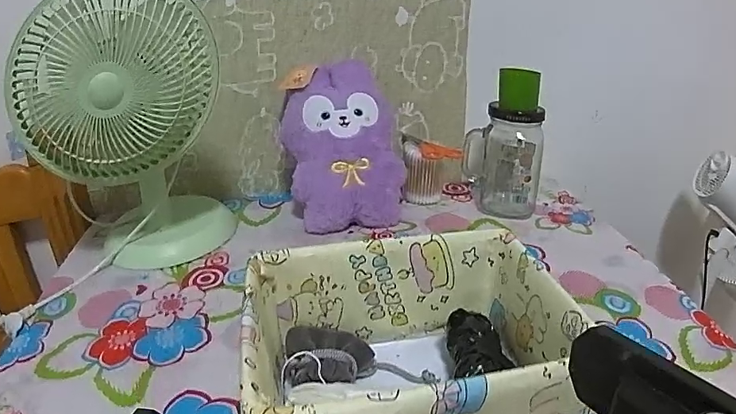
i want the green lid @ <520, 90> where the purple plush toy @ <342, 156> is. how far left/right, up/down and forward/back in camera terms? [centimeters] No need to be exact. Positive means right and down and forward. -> [-21, +8, +2]
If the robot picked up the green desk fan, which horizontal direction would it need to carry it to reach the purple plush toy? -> right
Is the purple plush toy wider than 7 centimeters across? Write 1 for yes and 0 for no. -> 1
